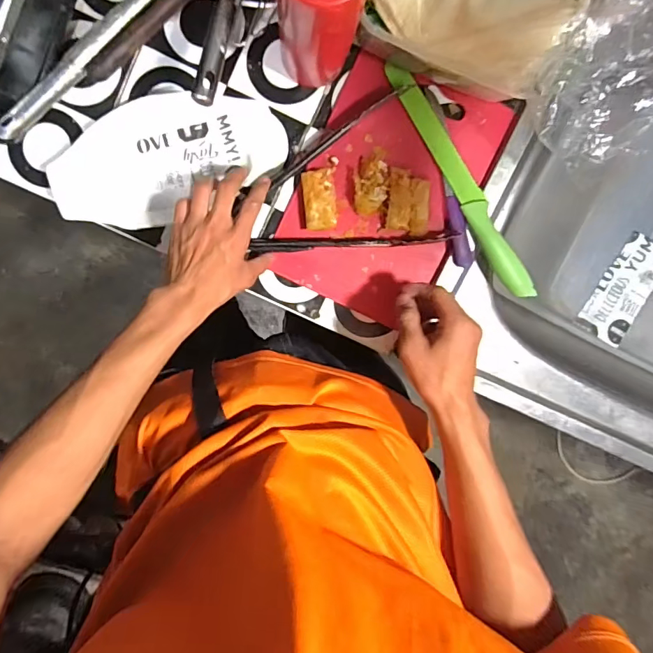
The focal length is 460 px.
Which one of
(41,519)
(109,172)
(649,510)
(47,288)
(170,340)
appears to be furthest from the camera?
(649,510)

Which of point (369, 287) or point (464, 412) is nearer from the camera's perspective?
point (464, 412)

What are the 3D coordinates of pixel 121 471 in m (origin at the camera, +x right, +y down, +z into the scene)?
(-0.192, 0.130, 0.439)

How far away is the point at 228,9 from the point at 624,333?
0.53 metres

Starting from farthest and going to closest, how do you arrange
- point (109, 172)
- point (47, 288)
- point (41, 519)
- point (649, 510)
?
point (649, 510)
point (47, 288)
point (109, 172)
point (41, 519)

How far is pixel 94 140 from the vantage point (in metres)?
0.46

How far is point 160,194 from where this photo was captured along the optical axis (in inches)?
18.99

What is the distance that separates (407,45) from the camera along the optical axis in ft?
1.32

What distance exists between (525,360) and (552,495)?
46.28 inches

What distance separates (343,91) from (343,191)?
4.26 inches

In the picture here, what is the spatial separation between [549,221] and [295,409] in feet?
1.22

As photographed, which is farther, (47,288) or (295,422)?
(47,288)

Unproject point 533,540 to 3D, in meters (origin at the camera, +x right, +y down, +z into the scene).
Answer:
(0.634, 0.643, 1.572)

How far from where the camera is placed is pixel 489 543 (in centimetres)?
40.9

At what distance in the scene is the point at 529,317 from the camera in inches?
26.94

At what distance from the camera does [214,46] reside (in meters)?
0.38

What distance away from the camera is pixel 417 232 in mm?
507

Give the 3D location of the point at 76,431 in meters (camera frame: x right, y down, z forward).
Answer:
(-0.190, 0.075, 0.350)

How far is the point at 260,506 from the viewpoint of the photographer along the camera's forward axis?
0.32 meters

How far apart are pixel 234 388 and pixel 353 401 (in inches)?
4.40

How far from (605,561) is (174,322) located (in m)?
1.69

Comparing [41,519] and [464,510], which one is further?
[464,510]

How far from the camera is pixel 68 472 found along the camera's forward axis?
13.50 inches
